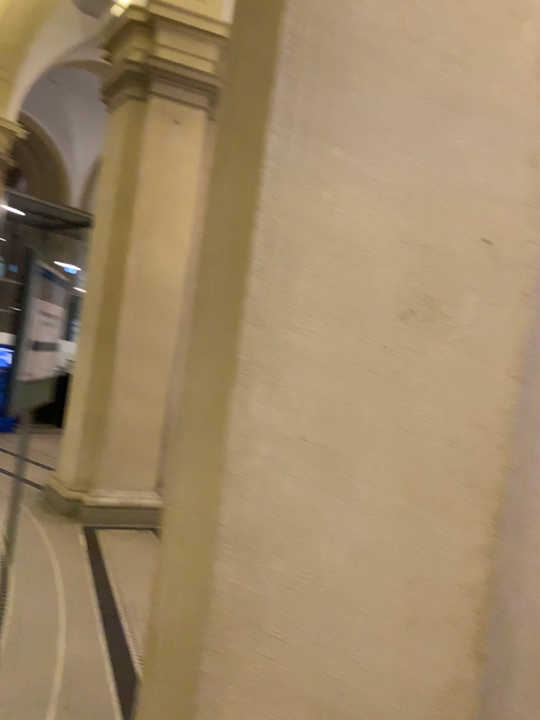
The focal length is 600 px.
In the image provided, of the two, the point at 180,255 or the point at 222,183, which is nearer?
the point at 222,183

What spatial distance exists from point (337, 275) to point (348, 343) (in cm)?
13

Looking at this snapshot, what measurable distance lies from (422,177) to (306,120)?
0.84 feet

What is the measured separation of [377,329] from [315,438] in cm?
25

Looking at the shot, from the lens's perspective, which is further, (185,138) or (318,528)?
(185,138)

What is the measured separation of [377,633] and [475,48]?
1.14m

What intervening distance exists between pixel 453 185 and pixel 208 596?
0.94 m

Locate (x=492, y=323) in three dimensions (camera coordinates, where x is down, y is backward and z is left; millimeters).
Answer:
(-65, -1133, -417)

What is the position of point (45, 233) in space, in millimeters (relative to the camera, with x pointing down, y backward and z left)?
(-299, -1443, 544)

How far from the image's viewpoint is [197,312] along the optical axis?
1.44 metres

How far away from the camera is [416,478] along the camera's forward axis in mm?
1145

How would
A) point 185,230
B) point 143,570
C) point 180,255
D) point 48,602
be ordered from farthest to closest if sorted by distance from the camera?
point 143,570 > point 48,602 > point 180,255 > point 185,230

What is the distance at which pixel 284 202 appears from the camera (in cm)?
120

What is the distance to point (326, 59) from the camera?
1197mm

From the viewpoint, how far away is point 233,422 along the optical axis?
1.20m

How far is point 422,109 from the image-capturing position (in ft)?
3.83

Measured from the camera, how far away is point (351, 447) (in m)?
1.16

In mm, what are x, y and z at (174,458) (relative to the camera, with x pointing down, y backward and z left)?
(243, -1448, 234)

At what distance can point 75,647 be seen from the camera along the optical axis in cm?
314

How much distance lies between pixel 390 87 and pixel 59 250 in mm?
881

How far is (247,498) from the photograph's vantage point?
119 centimetres

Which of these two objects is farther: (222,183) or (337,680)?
(222,183)

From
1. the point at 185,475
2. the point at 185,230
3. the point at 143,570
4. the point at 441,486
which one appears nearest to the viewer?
the point at 441,486
